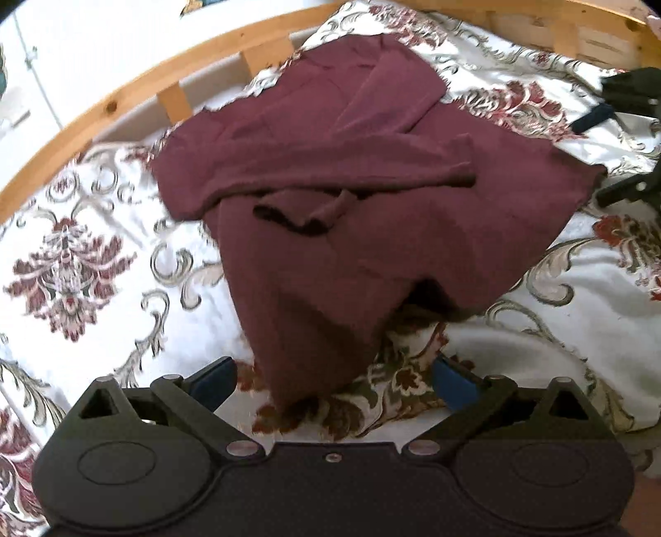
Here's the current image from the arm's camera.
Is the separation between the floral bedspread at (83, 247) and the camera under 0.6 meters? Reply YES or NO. YES.
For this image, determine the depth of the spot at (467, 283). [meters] 0.190 meters or so.
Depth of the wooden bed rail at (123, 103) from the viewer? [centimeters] The camera is 37.5 centimeters from the wooden bed rail at (123, 103).
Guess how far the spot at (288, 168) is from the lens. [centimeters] 30.1 centimeters from the camera.
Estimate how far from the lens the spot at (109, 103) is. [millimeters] The depth is 357 millimeters.
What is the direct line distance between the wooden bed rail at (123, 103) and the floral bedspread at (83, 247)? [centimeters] That's roughly 29.7 centimeters.
